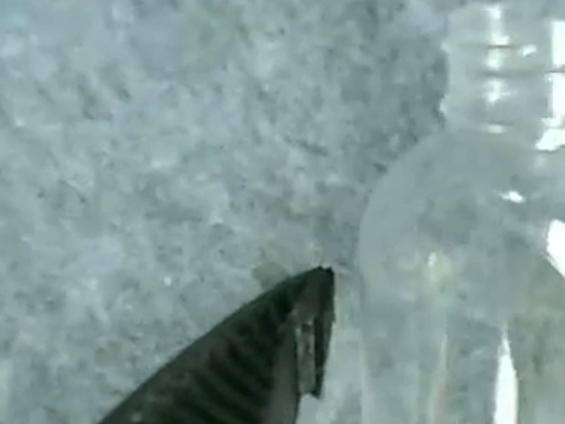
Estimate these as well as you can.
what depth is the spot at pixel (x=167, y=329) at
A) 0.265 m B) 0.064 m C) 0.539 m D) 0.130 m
D)
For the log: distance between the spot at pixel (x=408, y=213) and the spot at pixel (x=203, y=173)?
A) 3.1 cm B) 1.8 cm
A)
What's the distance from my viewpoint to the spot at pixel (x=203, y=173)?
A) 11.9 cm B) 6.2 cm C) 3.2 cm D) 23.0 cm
A)
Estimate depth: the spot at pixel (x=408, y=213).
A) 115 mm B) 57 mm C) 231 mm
A)
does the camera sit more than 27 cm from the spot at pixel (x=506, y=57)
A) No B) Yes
A)
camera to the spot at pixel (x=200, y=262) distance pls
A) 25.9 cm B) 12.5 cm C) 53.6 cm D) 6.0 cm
B)
